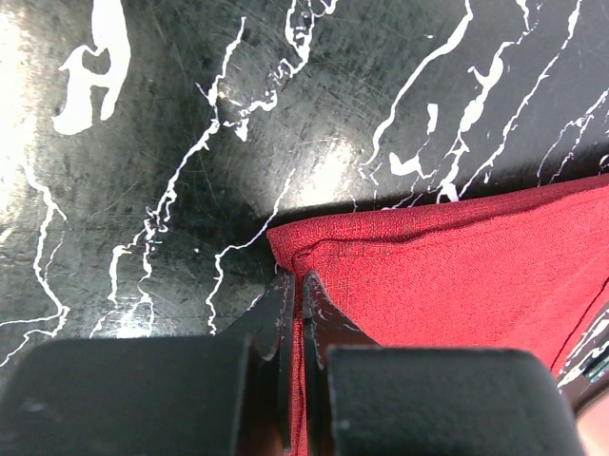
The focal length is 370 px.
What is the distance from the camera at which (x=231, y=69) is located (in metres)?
0.11

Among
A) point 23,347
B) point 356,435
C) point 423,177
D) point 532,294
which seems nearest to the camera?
point 356,435

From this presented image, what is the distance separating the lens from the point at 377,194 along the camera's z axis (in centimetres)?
14.9

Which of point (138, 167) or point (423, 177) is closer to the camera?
point (138, 167)

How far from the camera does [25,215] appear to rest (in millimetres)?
105

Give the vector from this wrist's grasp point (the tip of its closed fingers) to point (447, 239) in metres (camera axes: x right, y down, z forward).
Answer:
(0.068, -0.015, 0.023)

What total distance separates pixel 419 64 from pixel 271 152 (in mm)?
60

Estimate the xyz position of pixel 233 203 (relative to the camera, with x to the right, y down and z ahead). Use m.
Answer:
(-0.025, -0.010, 0.128)

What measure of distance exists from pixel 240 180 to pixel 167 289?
0.05m

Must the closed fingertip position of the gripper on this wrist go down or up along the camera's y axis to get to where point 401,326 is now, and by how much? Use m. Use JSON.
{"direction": "down", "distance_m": 0.031}

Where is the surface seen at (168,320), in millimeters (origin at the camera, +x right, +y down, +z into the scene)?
(-52, 34, 141)

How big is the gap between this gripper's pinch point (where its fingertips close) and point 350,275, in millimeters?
24

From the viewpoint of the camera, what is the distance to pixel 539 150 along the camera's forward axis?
17.3cm

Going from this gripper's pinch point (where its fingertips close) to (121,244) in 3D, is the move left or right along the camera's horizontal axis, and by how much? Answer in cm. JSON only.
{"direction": "left", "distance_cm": 5.8}

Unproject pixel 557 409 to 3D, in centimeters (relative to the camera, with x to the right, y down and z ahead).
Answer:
(2.1, 1.5, 3.1)

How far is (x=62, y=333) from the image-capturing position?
0.13 m

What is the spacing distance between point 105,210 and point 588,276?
0.952 feet

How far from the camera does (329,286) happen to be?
15.8 cm

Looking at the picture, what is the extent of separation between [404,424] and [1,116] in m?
0.11

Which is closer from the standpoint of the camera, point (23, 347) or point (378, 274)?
point (23, 347)

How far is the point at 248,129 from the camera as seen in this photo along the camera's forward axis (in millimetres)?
117

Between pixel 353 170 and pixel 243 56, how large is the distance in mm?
56

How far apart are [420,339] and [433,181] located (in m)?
0.10

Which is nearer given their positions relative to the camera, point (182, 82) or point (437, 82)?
point (182, 82)

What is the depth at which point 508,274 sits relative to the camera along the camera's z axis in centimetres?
21.0

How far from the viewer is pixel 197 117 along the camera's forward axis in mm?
110

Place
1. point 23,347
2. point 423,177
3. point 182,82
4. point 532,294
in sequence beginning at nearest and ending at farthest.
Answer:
point 182,82, point 23,347, point 423,177, point 532,294
